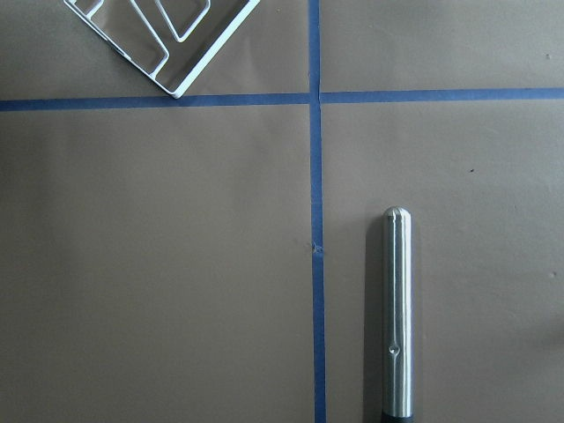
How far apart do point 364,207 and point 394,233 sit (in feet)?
0.115

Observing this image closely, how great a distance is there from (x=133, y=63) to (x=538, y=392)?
45.6cm

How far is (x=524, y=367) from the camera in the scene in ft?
1.168

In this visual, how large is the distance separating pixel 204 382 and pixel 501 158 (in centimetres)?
32.7

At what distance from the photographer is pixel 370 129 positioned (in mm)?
361

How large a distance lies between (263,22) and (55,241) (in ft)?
0.879

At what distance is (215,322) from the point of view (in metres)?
0.361

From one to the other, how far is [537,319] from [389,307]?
0.438 feet

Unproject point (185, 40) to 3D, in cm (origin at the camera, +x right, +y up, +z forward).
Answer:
(-8.6, 15.3, 36.2)

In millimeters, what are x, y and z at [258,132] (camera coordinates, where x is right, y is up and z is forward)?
(-21, 72, 362)

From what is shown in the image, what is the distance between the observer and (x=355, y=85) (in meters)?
0.361

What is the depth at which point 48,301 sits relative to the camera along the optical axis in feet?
1.190

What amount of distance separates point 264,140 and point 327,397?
0.762 ft

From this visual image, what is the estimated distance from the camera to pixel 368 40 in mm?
361

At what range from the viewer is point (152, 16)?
362 mm

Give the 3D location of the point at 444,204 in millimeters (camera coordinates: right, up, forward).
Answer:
(142, 9, 359)

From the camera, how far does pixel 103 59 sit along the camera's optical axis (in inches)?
14.34

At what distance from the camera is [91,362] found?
1.186 feet
